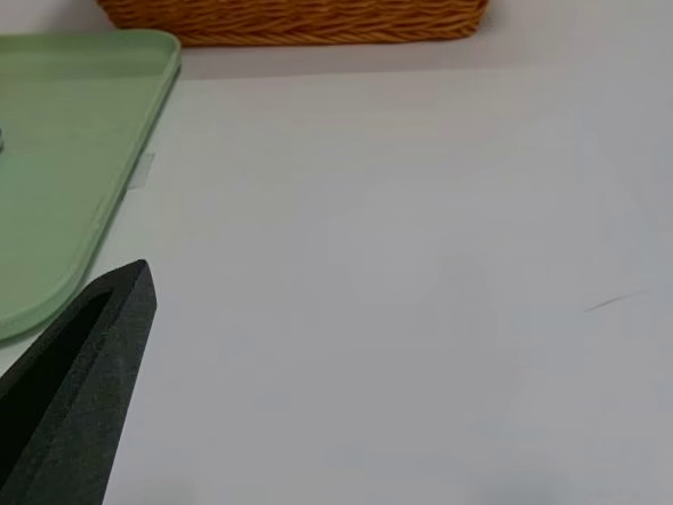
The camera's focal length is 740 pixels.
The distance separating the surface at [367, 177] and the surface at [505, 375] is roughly 131 millimetres.
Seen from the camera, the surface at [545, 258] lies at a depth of 285 millimetres.
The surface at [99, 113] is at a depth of 402 millimetres.
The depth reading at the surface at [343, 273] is 285 millimetres.
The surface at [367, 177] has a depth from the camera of 339 millimetres.
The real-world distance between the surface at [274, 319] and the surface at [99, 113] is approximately 195 millimetres.
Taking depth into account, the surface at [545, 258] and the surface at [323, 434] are 118 millimetres apart.
